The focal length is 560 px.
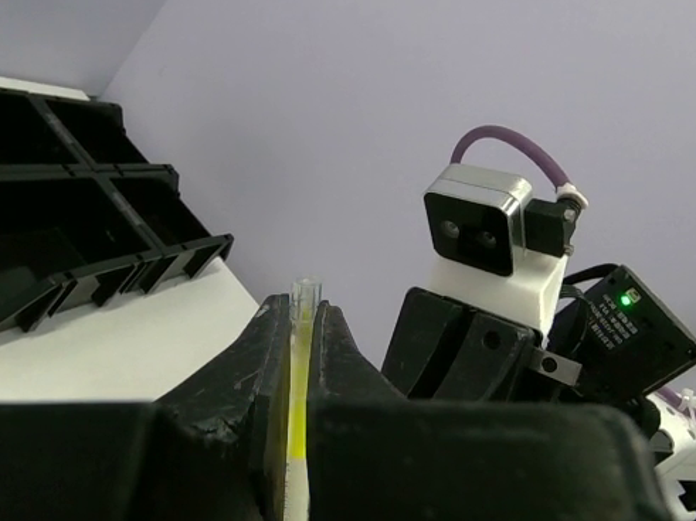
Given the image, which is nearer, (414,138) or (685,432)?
(685,432)

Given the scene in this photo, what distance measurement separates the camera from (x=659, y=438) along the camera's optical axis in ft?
1.152

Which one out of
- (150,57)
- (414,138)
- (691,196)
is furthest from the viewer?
(150,57)

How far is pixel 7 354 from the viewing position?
0.444 meters

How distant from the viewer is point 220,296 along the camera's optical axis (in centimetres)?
72.8

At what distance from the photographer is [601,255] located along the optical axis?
0.676 metres

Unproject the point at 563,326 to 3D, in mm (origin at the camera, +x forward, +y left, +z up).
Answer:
(291, -111, -34)

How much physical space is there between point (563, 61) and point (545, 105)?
0.053 meters

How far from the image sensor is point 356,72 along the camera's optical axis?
0.737 metres

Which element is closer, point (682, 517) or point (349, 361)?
point (349, 361)

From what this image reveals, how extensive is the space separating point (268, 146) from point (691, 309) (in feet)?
1.876

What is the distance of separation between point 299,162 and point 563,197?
57.5 cm

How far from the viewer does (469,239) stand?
24.5 centimetres

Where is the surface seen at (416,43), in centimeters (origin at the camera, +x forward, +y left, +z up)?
(70.7, -8.6, 27.7)

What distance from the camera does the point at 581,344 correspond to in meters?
0.282

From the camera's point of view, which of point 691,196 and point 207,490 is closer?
point 207,490

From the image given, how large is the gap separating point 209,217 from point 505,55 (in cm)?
47.1

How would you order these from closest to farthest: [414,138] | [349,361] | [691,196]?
[349,361], [691,196], [414,138]

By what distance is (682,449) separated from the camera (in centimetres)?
37.0

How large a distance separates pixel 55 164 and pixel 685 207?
2.272 ft

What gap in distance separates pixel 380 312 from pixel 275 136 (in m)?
0.289

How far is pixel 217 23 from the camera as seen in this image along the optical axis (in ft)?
2.589

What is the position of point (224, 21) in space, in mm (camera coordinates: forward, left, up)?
(786, 177, 343)
